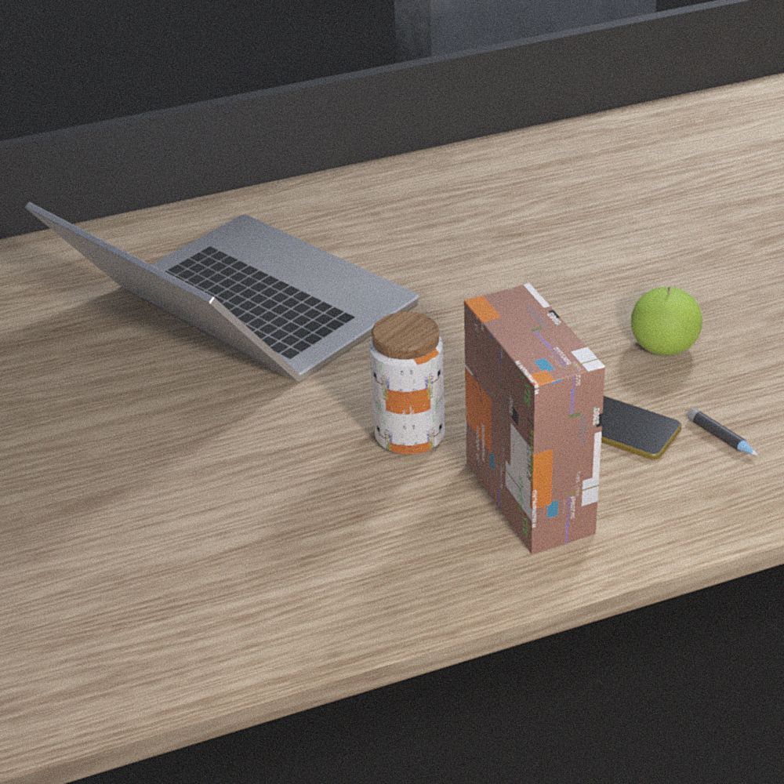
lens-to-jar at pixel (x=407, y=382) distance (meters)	1.6
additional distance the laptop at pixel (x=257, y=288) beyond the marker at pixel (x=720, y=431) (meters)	0.3
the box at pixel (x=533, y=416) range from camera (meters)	1.4
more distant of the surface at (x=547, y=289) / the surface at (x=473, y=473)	surface at (x=547, y=289)
